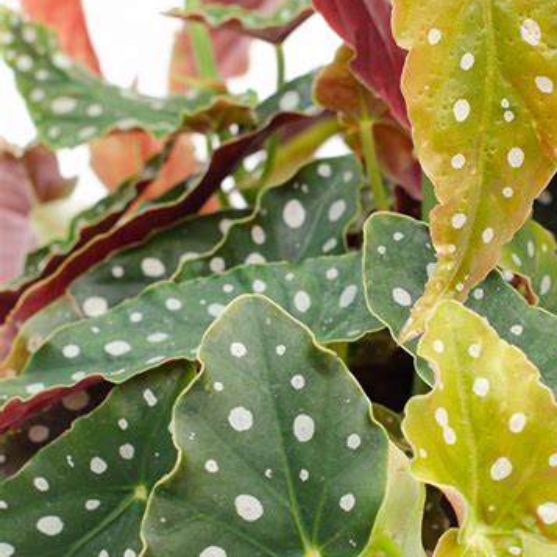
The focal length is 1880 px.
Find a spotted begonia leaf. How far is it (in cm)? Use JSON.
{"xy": [125, 276], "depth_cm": 57.6}
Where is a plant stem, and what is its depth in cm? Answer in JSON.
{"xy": [194, 25], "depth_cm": 69.0}
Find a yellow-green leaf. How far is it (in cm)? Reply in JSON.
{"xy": [401, 553], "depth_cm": 48.3}
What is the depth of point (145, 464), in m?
0.515
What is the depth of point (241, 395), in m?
0.467
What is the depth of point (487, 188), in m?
0.437
